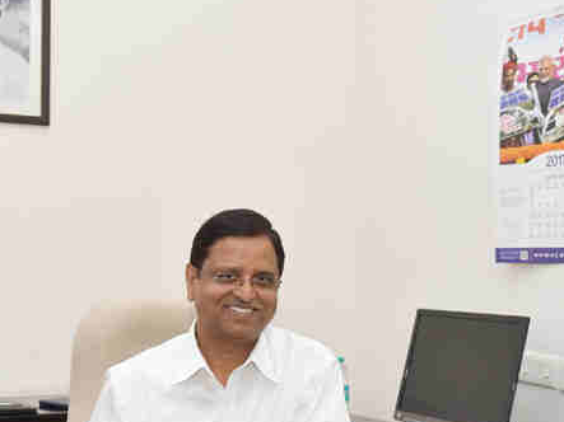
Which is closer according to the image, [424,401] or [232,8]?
[424,401]

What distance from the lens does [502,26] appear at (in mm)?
2759

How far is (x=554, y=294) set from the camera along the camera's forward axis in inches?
100

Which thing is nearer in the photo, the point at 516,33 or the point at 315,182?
the point at 516,33

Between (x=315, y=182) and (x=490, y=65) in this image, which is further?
(x=315, y=182)

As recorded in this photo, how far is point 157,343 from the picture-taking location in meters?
2.26

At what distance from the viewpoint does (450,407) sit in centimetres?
257

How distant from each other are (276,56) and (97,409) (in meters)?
1.88

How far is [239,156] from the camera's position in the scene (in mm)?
3250

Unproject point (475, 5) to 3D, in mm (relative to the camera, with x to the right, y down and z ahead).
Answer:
(576, -612, 2872)

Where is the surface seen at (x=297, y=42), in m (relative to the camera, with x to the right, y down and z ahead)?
(0.05, -0.58, 3.37)

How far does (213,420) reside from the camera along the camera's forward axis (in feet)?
5.58

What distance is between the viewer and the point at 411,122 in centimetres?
313

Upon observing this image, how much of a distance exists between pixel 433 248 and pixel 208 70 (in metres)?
0.95

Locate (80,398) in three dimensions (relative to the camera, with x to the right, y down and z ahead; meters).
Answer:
(-0.46, 0.43, 2.21)

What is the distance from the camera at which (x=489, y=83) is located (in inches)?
110

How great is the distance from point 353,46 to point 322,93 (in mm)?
212

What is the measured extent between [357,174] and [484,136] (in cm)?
69

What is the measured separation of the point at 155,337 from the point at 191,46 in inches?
49.2

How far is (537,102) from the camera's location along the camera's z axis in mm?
2574

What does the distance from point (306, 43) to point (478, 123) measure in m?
0.81
